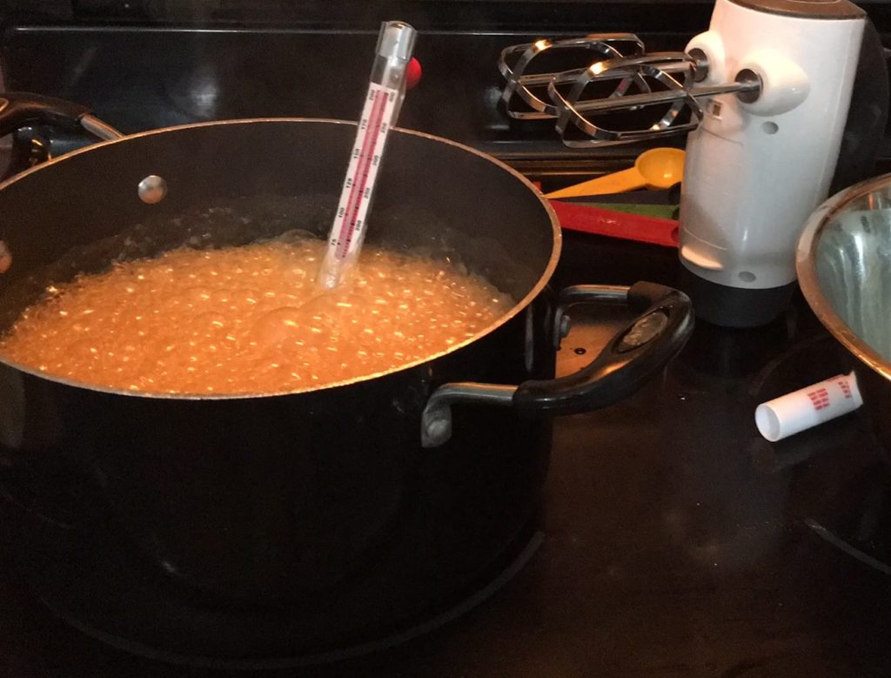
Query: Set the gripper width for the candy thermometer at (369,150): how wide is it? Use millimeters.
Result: 16 millimeters.
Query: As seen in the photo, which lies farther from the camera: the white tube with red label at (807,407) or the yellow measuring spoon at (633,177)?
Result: The yellow measuring spoon.
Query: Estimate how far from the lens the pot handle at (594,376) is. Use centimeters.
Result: 57.7 centimeters.
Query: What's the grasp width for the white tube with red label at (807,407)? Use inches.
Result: 0.8 inches.
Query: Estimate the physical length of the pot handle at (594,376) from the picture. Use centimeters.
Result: 12.4 centimeters.
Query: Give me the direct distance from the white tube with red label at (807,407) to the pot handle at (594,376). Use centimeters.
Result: 22.9 centimeters.
